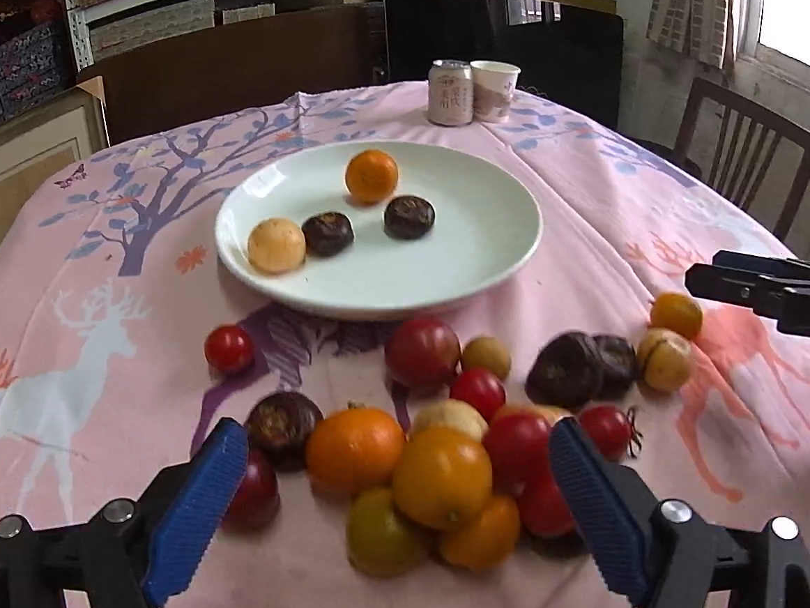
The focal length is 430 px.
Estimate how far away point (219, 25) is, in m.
0.96
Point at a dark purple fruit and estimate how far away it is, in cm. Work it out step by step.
Pixel: (408, 217)
Edge pixels: (384, 217), (434, 217)
Apparent span = 434 - 384 = 50 px
Physical span ≈ 4.0 cm
Distance from the camera = focal length * physical span / apparent span = 430 * 4.0 / 50 = 34.4 cm
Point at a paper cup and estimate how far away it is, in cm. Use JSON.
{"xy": [493, 79], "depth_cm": 53.1}
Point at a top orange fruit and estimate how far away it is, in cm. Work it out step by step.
Pixel: (373, 173)
Edge pixels: (348, 188), (396, 164)
Apparent span = sqrt((396 - 348)^2 + (188 - 164)^2) = 54 px
Physical span ≈ 4.8 cm
Distance from the camera = focal length * physical span / apparent span = 430 * 4.8 / 54 = 38.2 cm
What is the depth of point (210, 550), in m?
0.17
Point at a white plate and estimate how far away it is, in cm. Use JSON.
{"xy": [486, 230], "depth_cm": 34.5}
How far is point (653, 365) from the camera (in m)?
0.22
